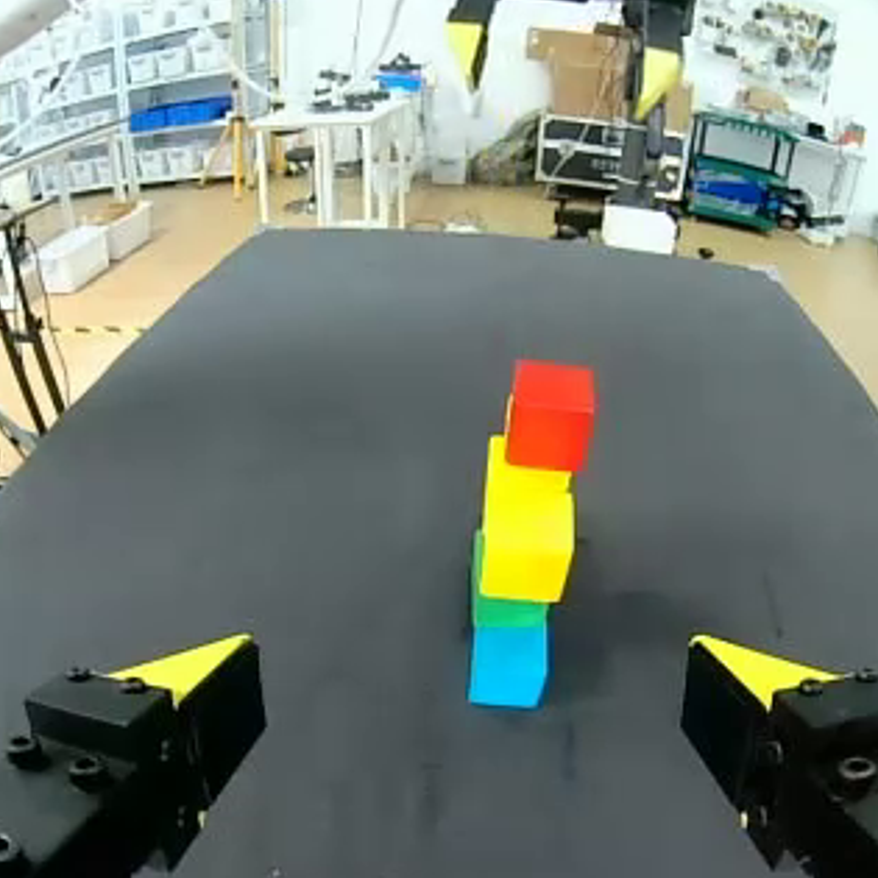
How far should the jaws open to grab the yellow cube at column 528, row 528 (millimeters)? Reply in plain English.
31 mm wide.
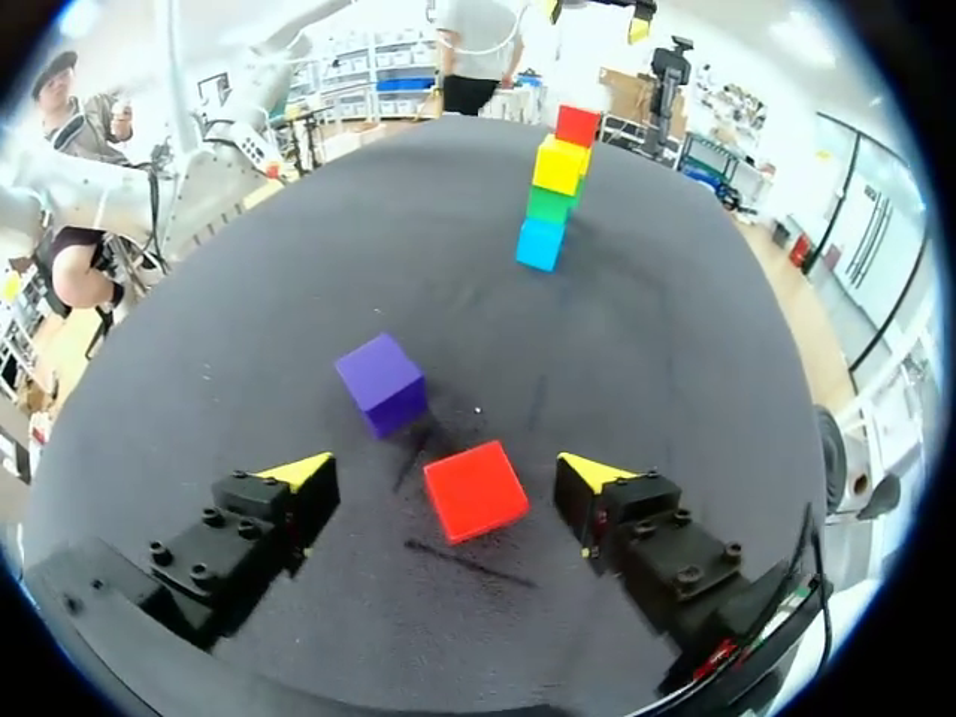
How far should the jaws open to grab the purple cube at column 383, row 380 (millimeters)? Reply in plain English.
29 mm wide.
